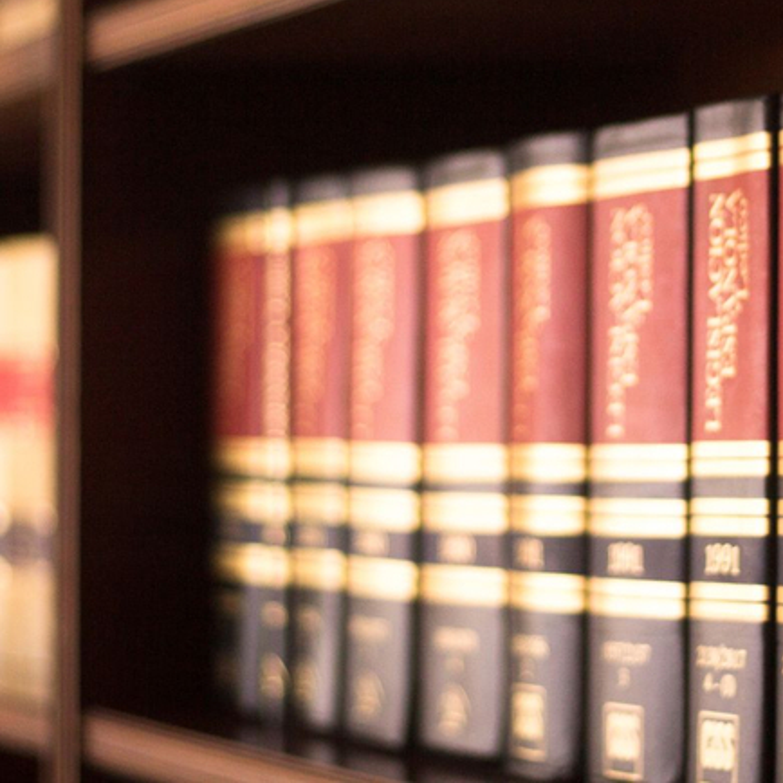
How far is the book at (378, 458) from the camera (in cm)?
119.5
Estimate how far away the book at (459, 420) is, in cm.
116.1
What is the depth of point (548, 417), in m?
1.127
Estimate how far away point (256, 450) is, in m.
1.262
